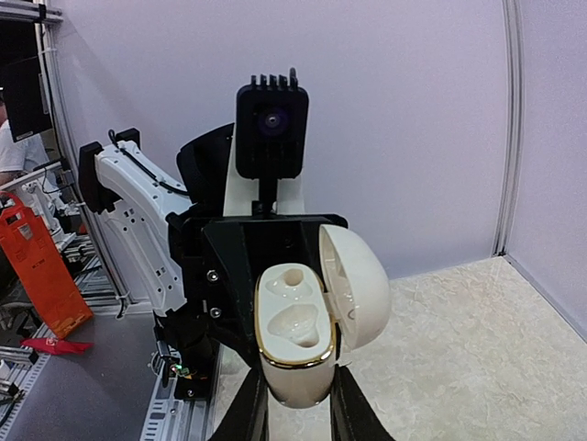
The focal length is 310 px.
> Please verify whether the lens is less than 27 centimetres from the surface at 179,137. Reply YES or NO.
NO
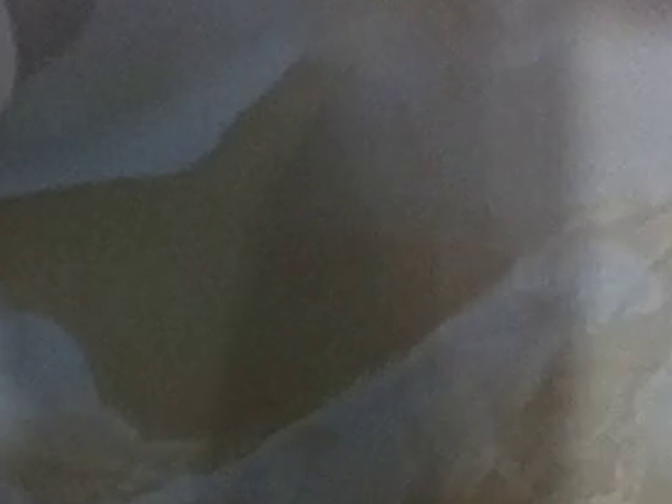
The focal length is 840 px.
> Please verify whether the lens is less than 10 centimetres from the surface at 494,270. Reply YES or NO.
YES
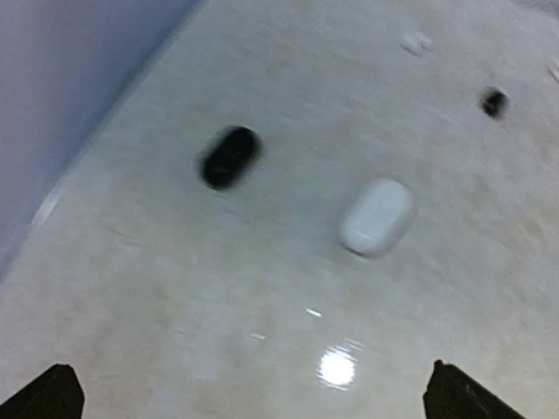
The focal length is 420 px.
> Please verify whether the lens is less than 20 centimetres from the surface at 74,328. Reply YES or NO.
NO
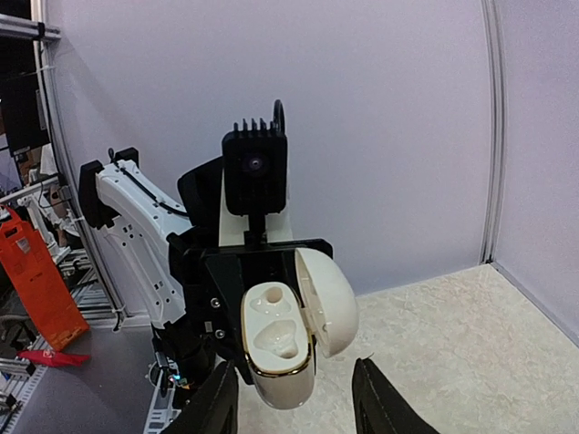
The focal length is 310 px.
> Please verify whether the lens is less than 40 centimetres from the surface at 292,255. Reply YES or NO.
YES
